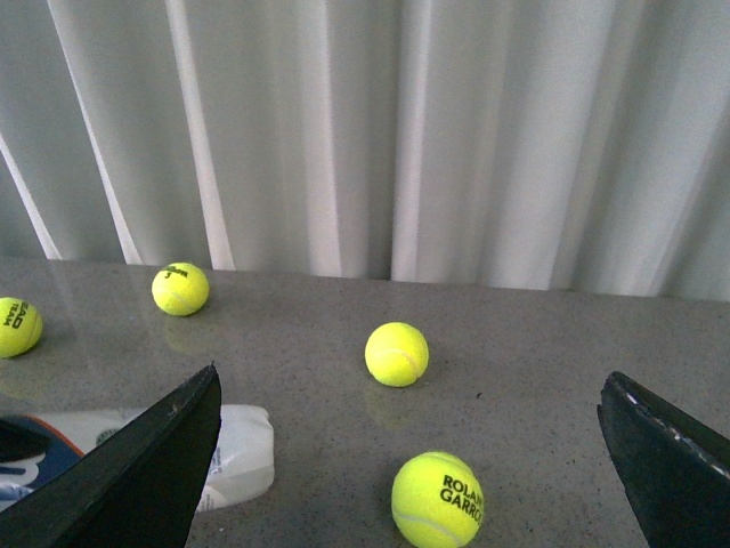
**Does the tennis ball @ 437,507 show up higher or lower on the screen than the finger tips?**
lower

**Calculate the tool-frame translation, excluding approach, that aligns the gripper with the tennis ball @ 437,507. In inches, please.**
right: 1.6 inches, down: 8.4 inches

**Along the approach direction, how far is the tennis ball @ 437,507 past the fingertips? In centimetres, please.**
11.0 centimetres

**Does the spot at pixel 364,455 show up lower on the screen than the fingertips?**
yes

